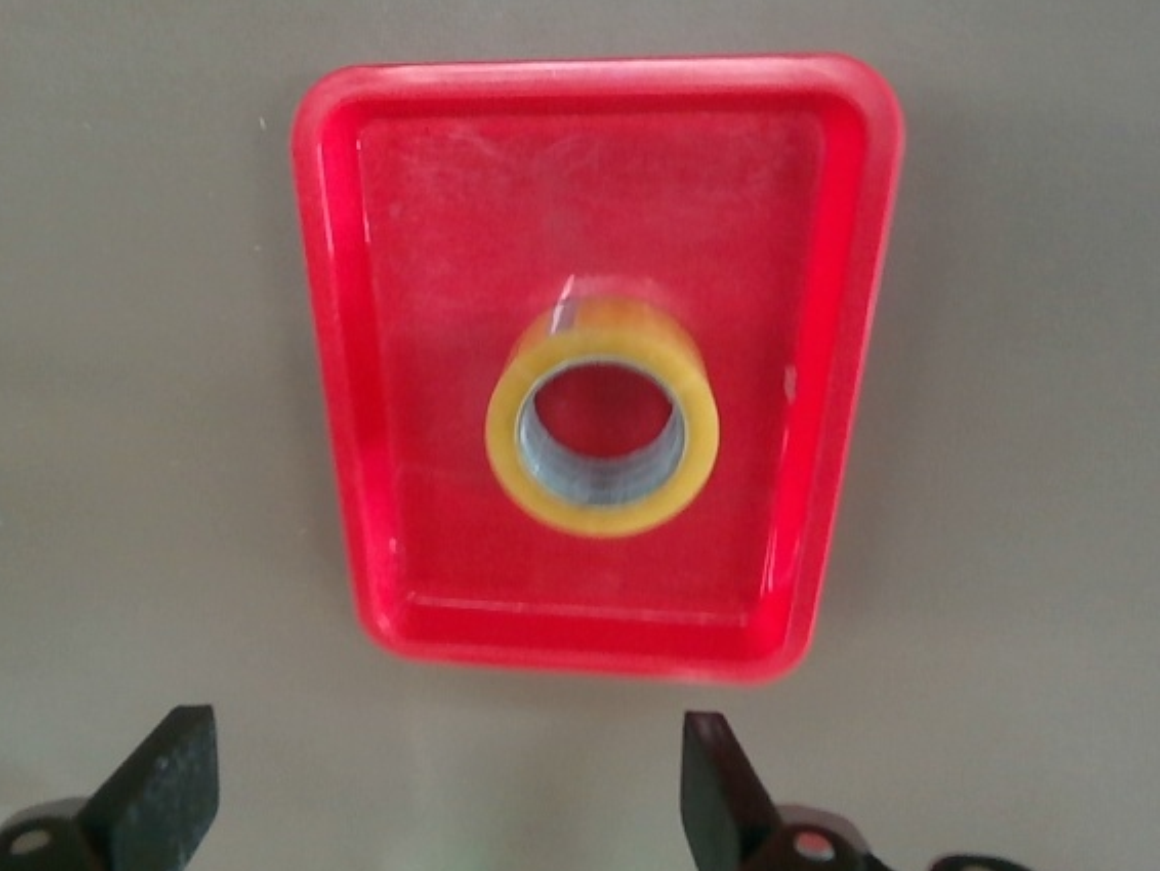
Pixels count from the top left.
Query: How broad is the tray at 464,214? Measure in centimetres. No need to be exact. Format: JSON
Result: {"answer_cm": 26}
Query: From where this photo was taken, how far away is the tape at 509,439? Measure in centimetres. No need to be exact. Format: JSON
Result: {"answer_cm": 39}
